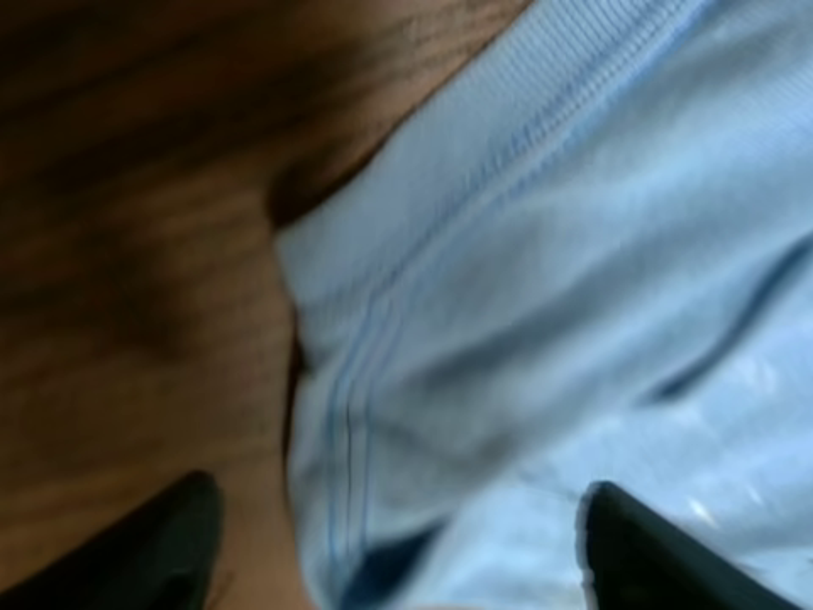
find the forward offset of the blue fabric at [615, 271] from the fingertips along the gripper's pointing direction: approx. 41 millimeters
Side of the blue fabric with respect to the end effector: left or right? right
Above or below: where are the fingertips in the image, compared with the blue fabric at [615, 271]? below
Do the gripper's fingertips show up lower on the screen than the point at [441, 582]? no
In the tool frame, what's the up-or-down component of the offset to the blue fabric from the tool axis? up 26 millimeters
